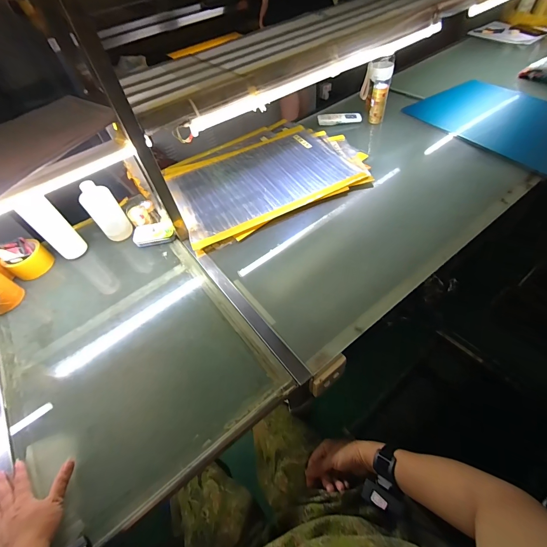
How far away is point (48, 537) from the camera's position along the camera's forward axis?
40.3 cm

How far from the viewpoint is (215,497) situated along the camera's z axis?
0.58 metres

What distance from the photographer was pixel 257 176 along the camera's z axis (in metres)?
0.93

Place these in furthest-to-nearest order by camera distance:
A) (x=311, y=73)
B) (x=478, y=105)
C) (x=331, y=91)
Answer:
(x=331, y=91) > (x=478, y=105) > (x=311, y=73)

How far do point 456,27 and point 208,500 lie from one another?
2.20 meters

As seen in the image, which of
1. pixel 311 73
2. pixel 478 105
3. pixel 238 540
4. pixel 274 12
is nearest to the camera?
pixel 238 540

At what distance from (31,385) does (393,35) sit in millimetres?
1232

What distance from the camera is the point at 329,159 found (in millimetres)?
941

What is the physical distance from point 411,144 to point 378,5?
527mm

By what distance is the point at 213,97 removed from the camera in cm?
61.9

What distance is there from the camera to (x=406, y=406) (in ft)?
3.46

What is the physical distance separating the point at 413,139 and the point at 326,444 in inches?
48.28

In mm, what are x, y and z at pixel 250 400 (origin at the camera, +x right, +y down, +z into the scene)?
(-42, 235, 538)

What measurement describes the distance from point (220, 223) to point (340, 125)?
658mm

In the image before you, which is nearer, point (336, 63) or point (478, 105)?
point (336, 63)

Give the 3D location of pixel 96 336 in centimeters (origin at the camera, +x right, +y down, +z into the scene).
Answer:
(-38.6, 13.8, 63.3)

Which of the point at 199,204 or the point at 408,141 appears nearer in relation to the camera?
the point at 199,204

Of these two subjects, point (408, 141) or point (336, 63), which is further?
point (408, 141)

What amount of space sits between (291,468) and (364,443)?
6.10 inches

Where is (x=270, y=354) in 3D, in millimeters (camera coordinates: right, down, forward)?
(-5, 163, 583)

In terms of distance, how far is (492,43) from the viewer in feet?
5.02

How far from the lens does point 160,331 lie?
63.7 centimetres

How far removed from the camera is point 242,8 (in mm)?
1592
